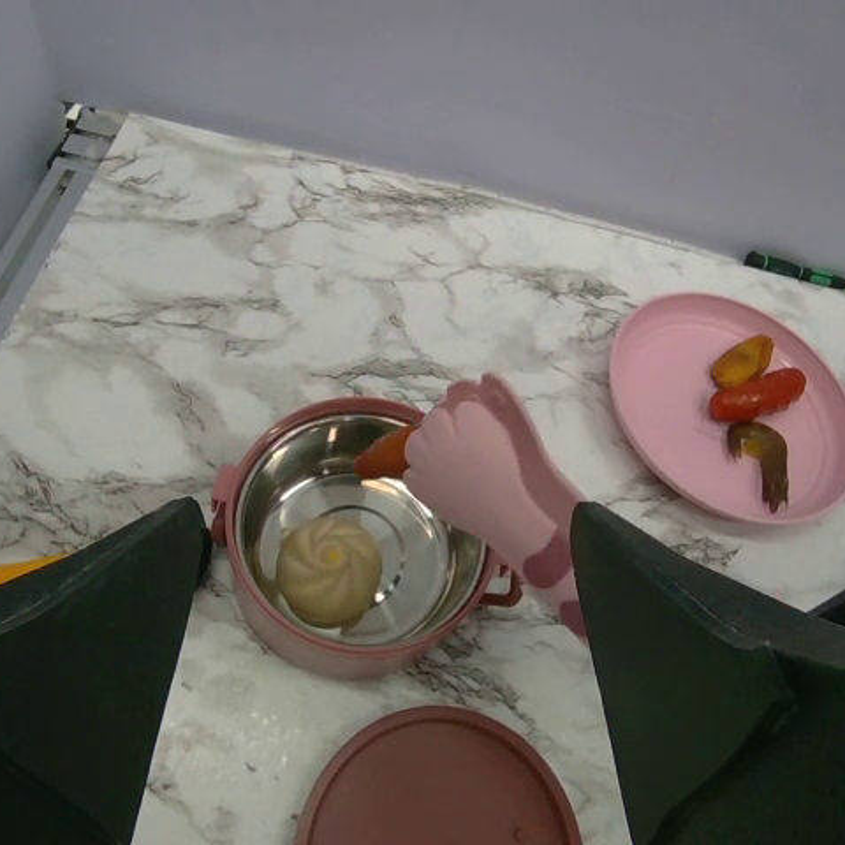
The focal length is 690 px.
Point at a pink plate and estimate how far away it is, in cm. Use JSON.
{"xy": [669, 342], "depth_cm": 55.2}
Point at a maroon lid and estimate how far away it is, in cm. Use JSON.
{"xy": [439, 775], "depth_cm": 36.3}
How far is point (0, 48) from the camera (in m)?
0.483
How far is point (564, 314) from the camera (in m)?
0.552
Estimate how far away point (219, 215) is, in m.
0.534
